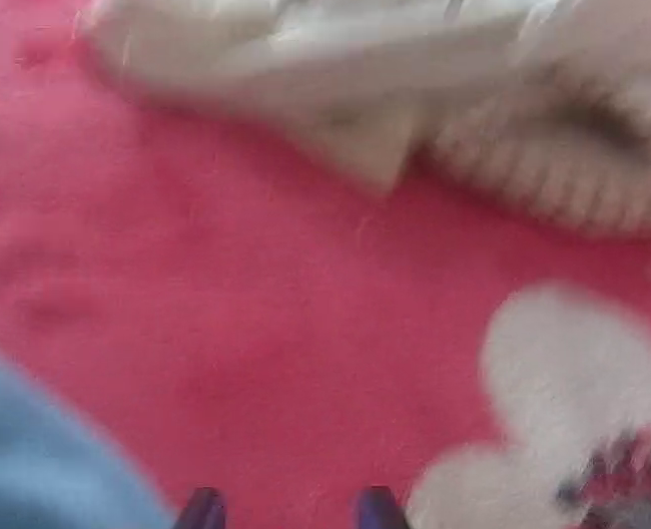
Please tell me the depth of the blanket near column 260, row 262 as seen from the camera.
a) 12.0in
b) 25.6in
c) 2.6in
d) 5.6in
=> a)
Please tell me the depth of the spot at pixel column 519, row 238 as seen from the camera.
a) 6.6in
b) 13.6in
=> b)
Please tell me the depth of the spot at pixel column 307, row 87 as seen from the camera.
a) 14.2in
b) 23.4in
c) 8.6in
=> a)
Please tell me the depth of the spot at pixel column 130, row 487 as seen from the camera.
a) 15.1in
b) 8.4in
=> b)
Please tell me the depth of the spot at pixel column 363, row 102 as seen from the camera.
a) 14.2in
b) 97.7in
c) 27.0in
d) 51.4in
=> a)
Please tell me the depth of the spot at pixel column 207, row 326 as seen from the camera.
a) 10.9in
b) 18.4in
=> a)
